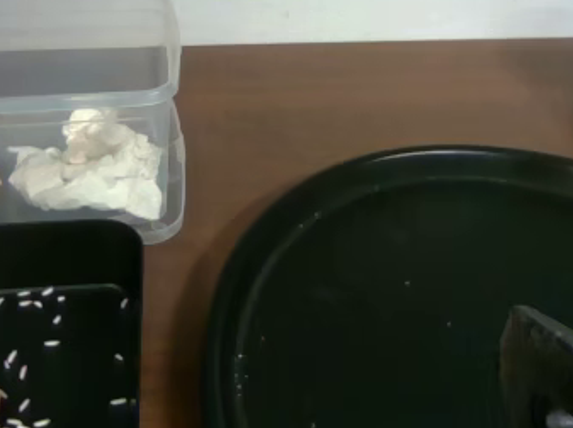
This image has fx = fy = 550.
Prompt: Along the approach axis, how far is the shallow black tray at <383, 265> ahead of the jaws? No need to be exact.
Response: 8 inches.

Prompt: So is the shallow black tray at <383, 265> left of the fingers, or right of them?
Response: Right.

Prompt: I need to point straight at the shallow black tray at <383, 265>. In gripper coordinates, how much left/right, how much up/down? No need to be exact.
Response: Right 4 inches, down 5 inches.

